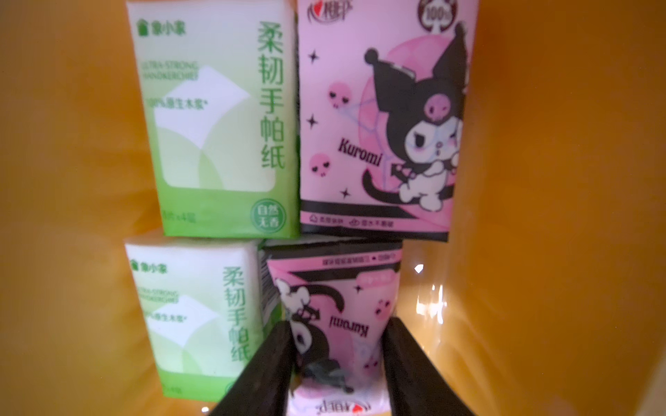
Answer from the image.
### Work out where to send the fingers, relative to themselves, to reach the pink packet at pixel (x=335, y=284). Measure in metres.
Right 0.000 m, then up 0.033 m, then back 0.006 m

